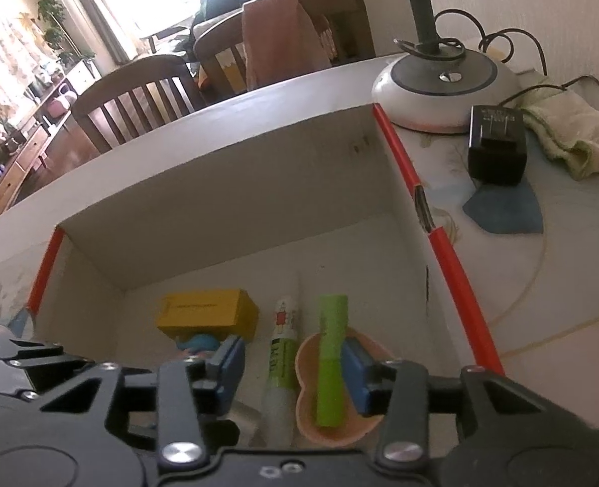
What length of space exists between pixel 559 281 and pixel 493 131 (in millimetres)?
126

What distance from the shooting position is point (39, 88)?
2.85 metres

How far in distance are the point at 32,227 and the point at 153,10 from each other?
4258 millimetres

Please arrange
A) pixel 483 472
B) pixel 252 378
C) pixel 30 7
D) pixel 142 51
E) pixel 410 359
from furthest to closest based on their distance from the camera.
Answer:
pixel 142 51 > pixel 30 7 > pixel 252 378 > pixel 410 359 > pixel 483 472

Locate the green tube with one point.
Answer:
(331, 357)

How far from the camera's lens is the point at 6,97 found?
2.40m

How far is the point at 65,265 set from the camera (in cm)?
26.7

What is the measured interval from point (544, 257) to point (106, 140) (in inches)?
45.45

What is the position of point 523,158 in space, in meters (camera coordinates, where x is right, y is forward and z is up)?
(0.175, 0.251, 0.068)

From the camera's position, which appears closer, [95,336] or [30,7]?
[95,336]

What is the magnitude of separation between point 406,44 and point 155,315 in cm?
40.8

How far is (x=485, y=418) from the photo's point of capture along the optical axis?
0.206 ft

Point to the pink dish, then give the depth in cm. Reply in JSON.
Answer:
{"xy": [342, 432], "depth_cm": 19.1}

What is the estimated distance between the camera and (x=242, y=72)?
91.7 cm

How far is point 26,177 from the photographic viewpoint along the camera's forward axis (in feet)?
8.24

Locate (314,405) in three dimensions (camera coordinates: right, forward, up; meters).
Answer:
(0.009, 0.205, -0.094)

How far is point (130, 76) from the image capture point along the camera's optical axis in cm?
87.6

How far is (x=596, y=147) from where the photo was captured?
9.61 inches

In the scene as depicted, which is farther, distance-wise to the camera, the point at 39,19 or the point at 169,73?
the point at 39,19
